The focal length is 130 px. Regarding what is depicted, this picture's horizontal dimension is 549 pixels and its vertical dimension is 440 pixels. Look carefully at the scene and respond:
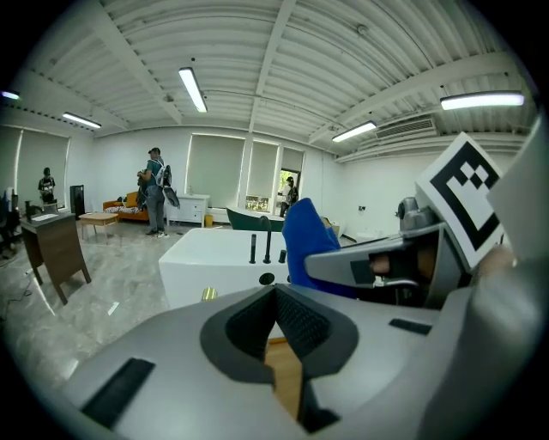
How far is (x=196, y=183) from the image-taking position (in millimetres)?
3287

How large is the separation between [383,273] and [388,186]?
399.2 centimetres

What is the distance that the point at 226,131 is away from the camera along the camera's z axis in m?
3.134

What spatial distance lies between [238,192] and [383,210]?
403.1 centimetres

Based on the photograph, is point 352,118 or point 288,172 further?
point 288,172

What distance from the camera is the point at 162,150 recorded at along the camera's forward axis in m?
2.662

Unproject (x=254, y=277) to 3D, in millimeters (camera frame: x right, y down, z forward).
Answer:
(-125, 361, 799)

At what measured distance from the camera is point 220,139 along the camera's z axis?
3191 mm

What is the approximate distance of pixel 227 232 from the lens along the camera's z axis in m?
1.324

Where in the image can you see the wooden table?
(287, 379)

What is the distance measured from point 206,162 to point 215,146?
537mm

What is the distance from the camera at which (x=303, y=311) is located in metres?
0.071

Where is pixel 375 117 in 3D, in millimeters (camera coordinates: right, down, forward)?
(2055, -2110, 1800)

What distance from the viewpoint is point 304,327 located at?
0.226 ft

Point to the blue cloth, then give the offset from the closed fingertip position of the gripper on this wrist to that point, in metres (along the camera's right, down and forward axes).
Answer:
(304, 240), offset (0.027, -0.033, 0.031)

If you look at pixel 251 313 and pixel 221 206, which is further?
pixel 221 206

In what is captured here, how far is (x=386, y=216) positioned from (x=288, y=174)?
3.057m

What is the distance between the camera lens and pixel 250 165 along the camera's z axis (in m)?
3.629
